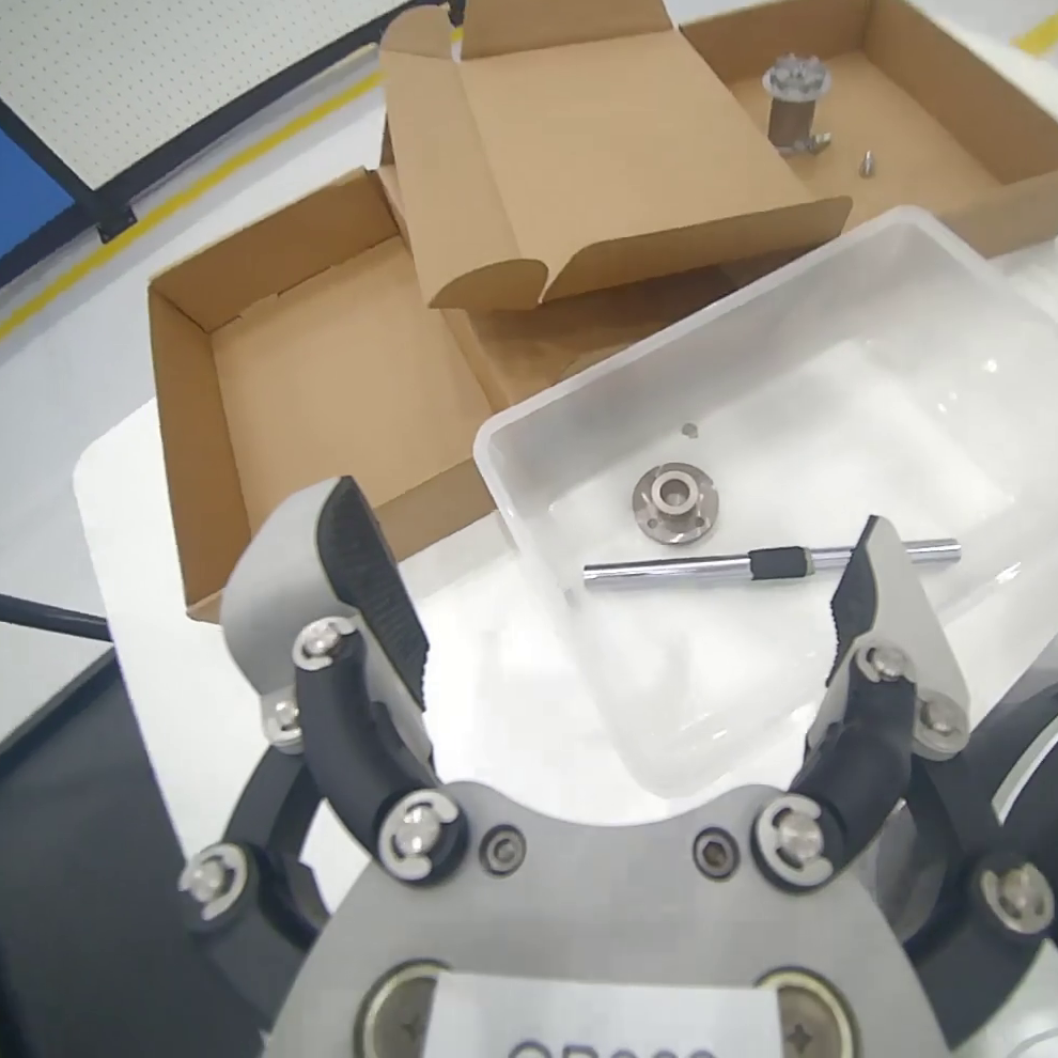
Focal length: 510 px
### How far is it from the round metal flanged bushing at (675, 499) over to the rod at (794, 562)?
8.3 cm

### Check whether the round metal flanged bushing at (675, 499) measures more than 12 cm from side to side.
no

